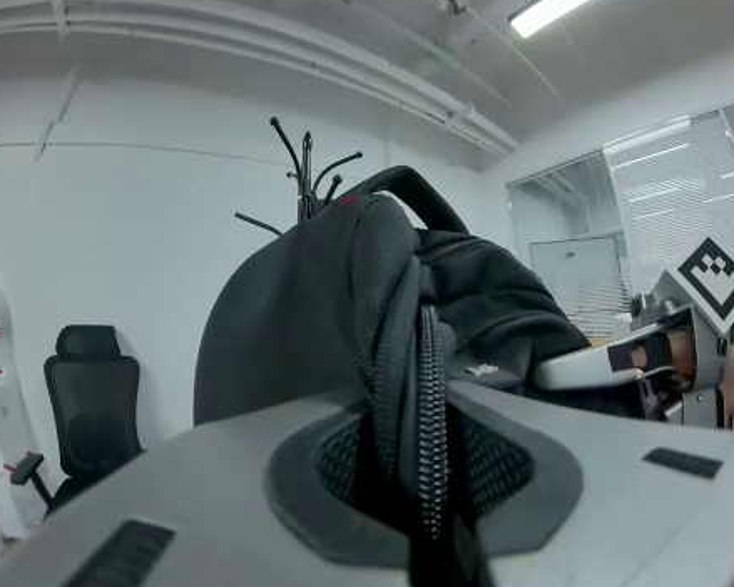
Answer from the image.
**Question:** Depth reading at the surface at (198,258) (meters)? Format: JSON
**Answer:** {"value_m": 1.31}

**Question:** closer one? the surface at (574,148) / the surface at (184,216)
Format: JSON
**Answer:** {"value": "surface at (184,216)"}

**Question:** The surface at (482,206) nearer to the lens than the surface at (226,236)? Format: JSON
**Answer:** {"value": false}

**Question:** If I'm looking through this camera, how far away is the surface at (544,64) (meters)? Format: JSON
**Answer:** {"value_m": 1.53}

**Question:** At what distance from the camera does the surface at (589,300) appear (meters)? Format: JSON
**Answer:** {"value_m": 2.04}

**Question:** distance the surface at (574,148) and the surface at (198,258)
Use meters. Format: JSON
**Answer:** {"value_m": 3.04}

